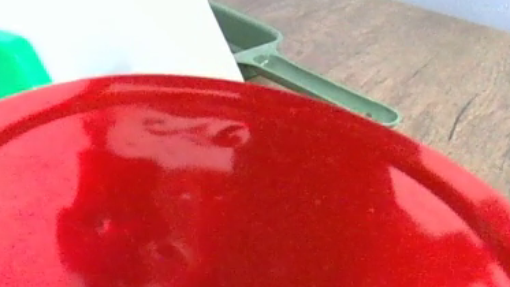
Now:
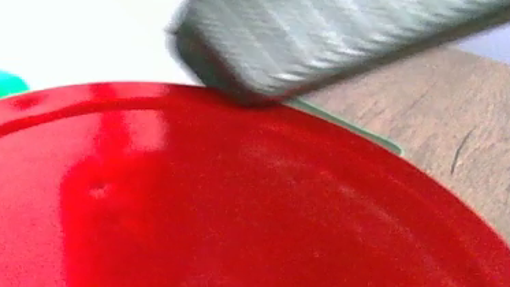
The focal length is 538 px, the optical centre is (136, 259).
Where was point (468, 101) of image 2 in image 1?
[471, 70]
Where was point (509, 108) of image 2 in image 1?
out of view
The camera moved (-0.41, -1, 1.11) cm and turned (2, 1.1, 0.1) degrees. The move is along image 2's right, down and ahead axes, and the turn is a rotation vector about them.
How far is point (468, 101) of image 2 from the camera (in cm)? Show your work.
In image 1: (471, 70)
Lens distortion: small
Without the rotation = (471, 70) rotated by (-2, -1.1, -0.1) degrees = (453, 92)
Parallax in x = 453 - 468 = -15 px
Pixels from centre = 453 - 136 = 317 px
Depth = (focal length * move right - pixels from centre * move ahead) / parallax = (538 * (-0.41) - 317 * 1.11) / (-15) = (-220.58 - 351.87) / (-15) = -572.45 / (-15) = 38.2 cm
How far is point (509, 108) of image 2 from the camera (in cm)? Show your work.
In image 1: out of view, so can't triangulate
Depth: about 38.9 cm
